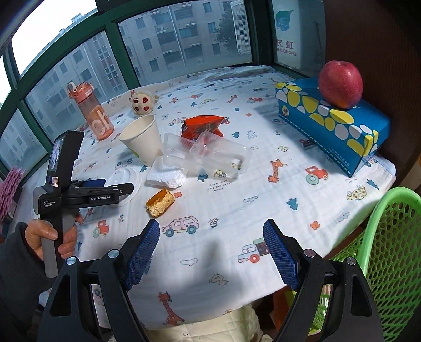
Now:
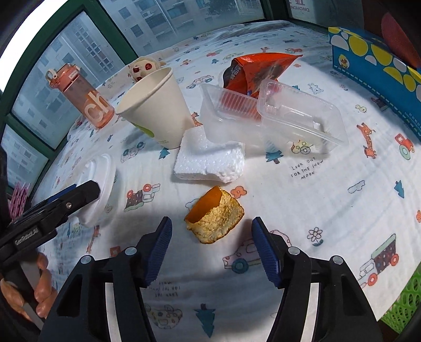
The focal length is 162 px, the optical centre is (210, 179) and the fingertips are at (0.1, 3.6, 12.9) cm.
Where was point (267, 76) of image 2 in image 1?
[206, 129]
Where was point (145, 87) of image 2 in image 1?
[138, 127]
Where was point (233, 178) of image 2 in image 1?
[175, 186]
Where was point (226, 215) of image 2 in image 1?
[167, 205]
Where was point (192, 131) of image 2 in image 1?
[160, 158]
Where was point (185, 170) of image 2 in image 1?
[151, 178]
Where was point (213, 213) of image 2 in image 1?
[160, 202]
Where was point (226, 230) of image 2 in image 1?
[165, 211]
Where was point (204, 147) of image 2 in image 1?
[163, 167]
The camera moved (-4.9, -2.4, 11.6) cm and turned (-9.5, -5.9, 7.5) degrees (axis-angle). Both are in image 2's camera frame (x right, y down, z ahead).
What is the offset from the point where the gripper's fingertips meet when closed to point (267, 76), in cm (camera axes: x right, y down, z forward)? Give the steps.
In image 1: (206, 129)
Lens distortion: too large to triangulate
Estimated depth ≈ 12.2 cm
Right of the camera ≈ 5.3 cm
Down from the camera ≈ -9.6 cm
Offset = (right, down, depth) − fingertips = (5.3, -9.6, 12.2) − (0.1, 3.6, 12.9) = (5.2, -13.2, -0.7) cm
Would closing now pinch that exact spot? no
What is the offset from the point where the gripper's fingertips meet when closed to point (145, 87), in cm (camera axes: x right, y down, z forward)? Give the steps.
In image 1: (138, 127)
Lens distortion: too large to triangulate
Estimated depth ≈ 16.5 cm
Right of the camera ≈ -8.0 cm
Down from the camera ≈ -11.3 cm
Offset = (right, down, depth) − fingertips = (-8.0, -11.3, 16.5) − (0.1, 3.6, 12.9) = (-8.1, -14.9, 3.6) cm
Would closing now pinch that exact spot? no
